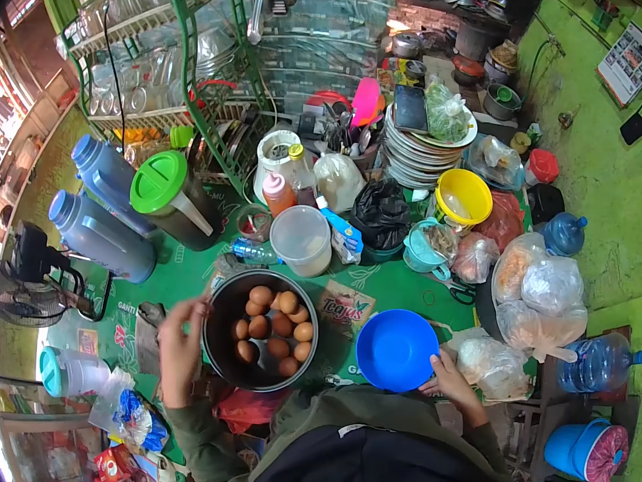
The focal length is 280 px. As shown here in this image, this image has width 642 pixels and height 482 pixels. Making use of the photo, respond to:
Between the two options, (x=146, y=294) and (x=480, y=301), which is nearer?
(x=480, y=301)

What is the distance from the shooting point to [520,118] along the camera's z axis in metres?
1.878

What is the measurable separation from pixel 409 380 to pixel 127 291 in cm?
81.6

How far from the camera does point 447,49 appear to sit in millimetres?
2121

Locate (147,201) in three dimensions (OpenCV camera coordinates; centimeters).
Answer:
(-37.2, -8.2, 51.1)

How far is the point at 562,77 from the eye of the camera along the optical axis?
1188mm

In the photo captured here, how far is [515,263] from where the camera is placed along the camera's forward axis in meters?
0.460

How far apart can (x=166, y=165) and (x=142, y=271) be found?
0.325 meters

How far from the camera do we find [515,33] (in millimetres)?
1598

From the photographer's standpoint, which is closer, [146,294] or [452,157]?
[452,157]

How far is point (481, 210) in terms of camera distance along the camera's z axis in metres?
0.574

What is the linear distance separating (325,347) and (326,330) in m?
0.041

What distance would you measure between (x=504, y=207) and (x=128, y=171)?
100.3cm

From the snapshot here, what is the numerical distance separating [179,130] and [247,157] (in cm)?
23.3

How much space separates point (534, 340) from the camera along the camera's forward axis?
39.3cm

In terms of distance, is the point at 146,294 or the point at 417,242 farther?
the point at 146,294

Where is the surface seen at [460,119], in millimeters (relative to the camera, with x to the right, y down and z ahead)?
(305, -279, 536)

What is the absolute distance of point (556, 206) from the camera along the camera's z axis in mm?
1220

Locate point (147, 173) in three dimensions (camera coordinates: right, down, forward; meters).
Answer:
(-0.395, -0.148, 0.529)

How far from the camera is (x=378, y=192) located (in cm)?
58.1

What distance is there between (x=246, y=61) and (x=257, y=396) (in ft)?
3.137
